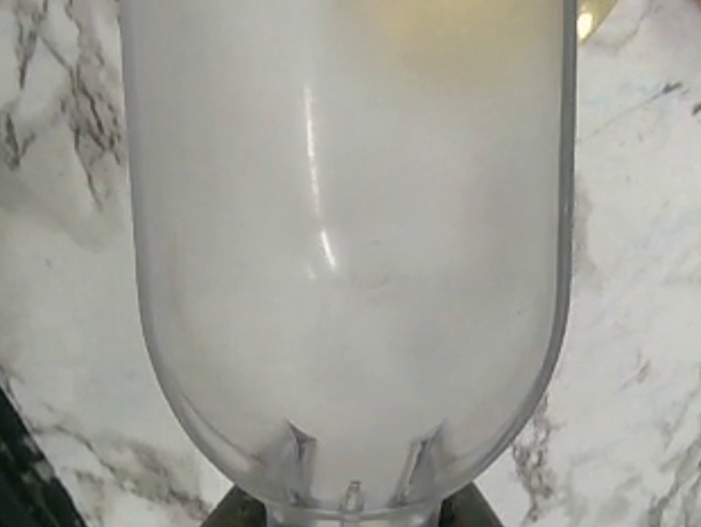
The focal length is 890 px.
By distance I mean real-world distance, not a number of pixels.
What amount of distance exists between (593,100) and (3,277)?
20.2cm

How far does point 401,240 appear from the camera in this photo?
4.95 inches

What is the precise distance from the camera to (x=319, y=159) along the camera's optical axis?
126 millimetres

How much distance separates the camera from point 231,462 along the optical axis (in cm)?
12.2

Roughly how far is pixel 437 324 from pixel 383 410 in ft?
0.05

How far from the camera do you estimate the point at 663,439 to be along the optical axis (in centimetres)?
44.5

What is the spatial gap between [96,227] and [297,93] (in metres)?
0.17

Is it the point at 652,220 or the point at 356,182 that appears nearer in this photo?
the point at 356,182

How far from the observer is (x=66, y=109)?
0.856 ft

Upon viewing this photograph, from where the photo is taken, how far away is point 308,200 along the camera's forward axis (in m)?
0.13

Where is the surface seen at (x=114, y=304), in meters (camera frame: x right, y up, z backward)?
(-0.079, -0.014, -0.305)

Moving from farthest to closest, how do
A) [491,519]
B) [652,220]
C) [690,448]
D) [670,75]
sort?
[690,448]
[652,220]
[670,75]
[491,519]

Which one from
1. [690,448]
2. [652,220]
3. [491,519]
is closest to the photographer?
[491,519]

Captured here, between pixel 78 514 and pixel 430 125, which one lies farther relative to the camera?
pixel 78 514

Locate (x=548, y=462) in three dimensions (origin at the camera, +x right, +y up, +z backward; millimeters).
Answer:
(99, -99, -430)

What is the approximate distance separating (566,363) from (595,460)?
0.275ft

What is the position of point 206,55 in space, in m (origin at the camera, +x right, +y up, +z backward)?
(-0.020, 0.028, -0.128)

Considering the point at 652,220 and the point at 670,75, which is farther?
the point at 652,220

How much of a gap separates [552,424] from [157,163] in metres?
0.32

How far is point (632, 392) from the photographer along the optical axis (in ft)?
1.35

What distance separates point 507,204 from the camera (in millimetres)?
129

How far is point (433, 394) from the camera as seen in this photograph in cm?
12.2

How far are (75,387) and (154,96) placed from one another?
21.9 cm
